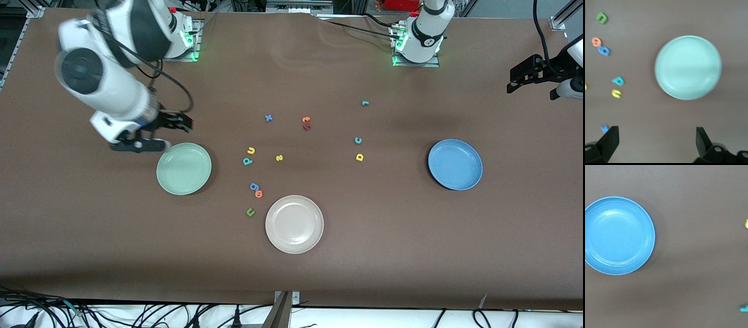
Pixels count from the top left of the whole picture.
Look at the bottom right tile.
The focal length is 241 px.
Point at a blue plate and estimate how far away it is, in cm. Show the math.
Position in the image: (615, 236)
Edge pixels: (615, 196), (615, 275)
Apparent span = 275 - 196 = 79 px
Actual span ≈ 19.7 cm
Distance from the camera = focal length * actual span / apparent span = 241 * 19.7 / 79 = 60.1 cm
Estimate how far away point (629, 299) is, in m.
0.65
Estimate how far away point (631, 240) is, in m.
0.62
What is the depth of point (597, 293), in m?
0.65
